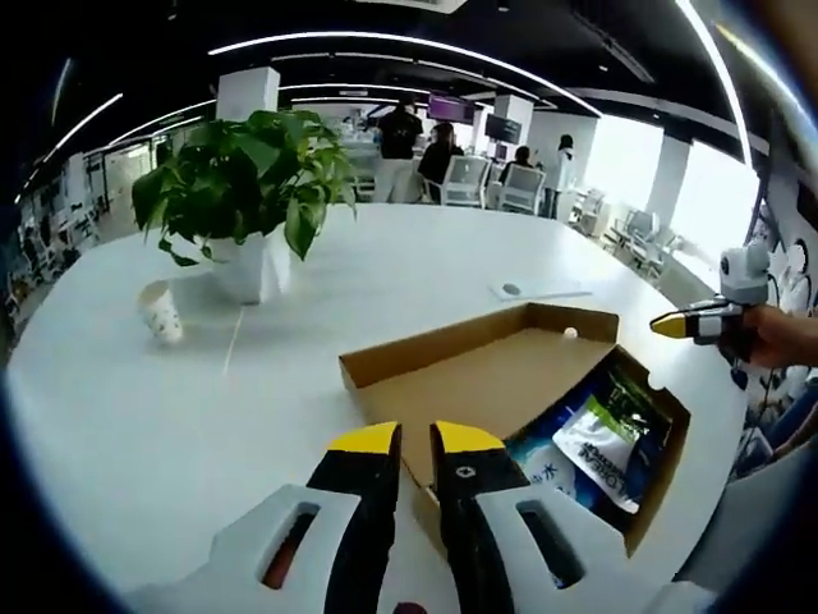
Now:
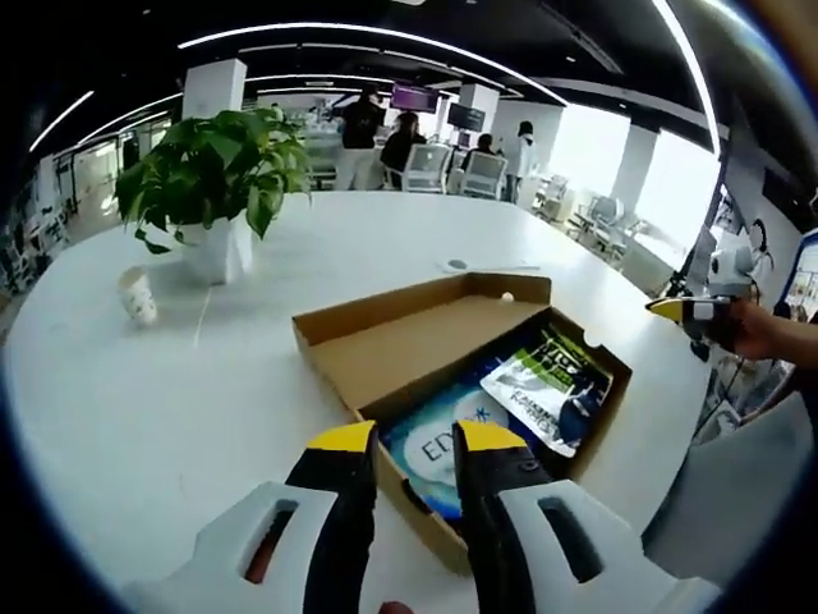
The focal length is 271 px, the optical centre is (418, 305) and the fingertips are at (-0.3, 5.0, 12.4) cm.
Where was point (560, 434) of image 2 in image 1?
[626, 489]
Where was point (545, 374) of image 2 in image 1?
[612, 423]
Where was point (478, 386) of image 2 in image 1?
[549, 440]
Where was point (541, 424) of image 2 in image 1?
[609, 480]
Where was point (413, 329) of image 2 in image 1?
[474, 371]
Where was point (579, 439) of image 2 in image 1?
[642, 492]
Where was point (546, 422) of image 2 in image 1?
[614, 478]
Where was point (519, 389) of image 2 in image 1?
[589, 442]
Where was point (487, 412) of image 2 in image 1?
[555, 468]
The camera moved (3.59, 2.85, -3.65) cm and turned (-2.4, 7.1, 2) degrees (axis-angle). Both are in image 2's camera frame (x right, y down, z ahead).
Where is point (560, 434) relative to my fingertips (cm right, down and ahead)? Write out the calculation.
In image 1: (626, 489)
Lens distortion: too large to triangulate
Depth by eye ≈ 20.6 cm
Right of the camera ≈ 13.2 cm
Down from the camera ≈ 12.0 cm
Offset = (right, down, depth) − fingertips = (13.2, 12.0, 20.6) − (-0.3, 5.0, 12.4) = (13.5, 7.0, 8.2) cm
Would closing now pinch that exact spot? no
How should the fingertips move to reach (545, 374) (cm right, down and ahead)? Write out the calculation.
In image 1: (612, 423)
Lens distortion: too large to triangulate
Depth by eye ≈ 26.7 cm
Right of the camera ≈ 13.8 cm
Down from the camera ≈ 7.5 cm
Offset = (right, down, depth) − fingertips = (13.8, 7.5, 26.7) − (-0.3, 5.0, 12.4) = (14.1, 2.5, 14.3) cm
Would closing now pinch that exact spot? no
